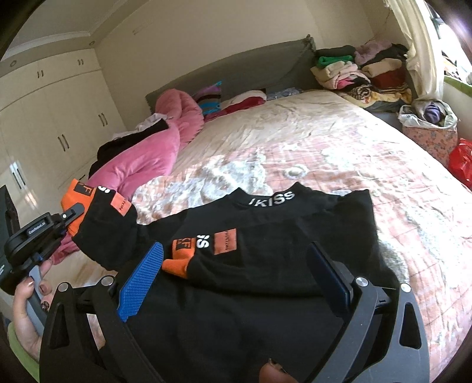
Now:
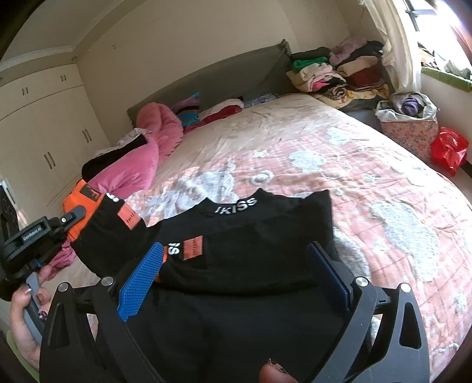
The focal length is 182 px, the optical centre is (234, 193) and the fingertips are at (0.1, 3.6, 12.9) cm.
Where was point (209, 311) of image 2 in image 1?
[246, 313]
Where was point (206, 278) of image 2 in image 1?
[242, 276]
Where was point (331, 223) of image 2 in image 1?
[374, 224]
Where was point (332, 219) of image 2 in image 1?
[374, 219]
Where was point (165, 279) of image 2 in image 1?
[193, 275]
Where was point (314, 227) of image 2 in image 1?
[356, 226]
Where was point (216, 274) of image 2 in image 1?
[253, 272]
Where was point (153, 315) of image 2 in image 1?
[178, 315]
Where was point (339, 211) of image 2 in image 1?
[378, 212]
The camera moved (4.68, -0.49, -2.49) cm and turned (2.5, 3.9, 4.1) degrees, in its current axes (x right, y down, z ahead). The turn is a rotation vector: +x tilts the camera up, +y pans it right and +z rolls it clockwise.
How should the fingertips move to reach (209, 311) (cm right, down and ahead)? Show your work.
Same point in image 1: (246, 313)
Lens distortion: too large to triangulate
Depth ~ 20.3 cm
Right of the camera ~ -3.4 cm
Down from the camera ~ 15.8 cm
From the fingertips = (right, down, depth) - fingertips = (-3.4, 15.8, 20.3) - (0.1, 3.6, 12.9) = (-3.5, 12.2, 7.4) cm
If I closed now, would that point be between the fingertips? no
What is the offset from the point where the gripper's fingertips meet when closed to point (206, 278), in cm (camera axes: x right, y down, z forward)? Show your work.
Same point in image 1: (242, 276)
Lens distortion: too large to triangulate
Depth ~ 24.3 cm
Right of the camera ~ -4.1 cm
Down from the camera ~ 12.5 cm
From the fingertips = (right, down, depth) - fingertips = (-4.1, 12.5, 24.3) - (0.1, 3.6, 12.9) = (-4.2, 8.9, 11.4) cm
If I closed now, would that point be between the fingertips? no
